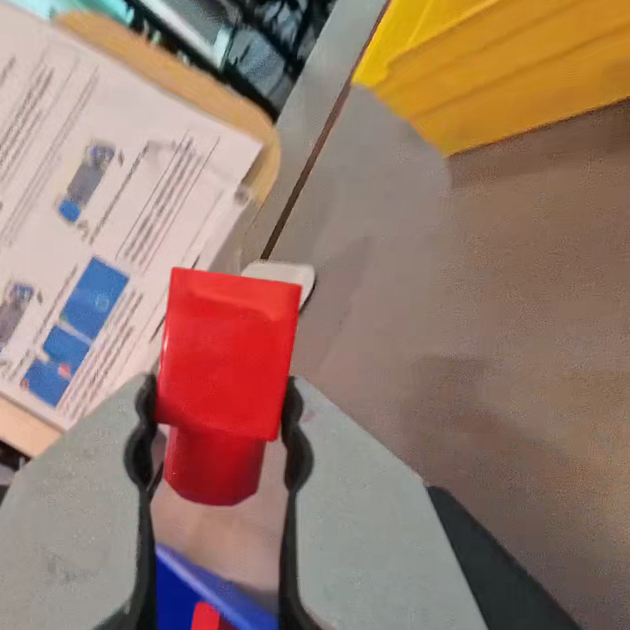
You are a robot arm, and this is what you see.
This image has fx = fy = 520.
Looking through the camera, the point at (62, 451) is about 9 centimeters away.
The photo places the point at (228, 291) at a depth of 13 centimeters.
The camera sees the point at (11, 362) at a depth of 40 centimeters.
